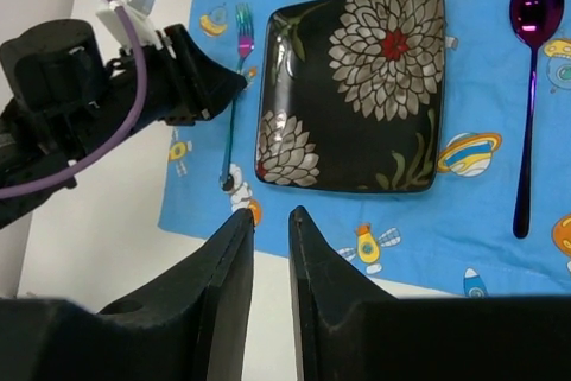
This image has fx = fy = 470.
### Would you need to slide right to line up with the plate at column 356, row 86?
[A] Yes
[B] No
A

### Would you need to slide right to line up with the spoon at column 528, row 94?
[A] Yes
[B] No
A

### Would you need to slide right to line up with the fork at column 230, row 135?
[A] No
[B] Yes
A

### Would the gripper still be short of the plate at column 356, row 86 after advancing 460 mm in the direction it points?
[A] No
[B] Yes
A

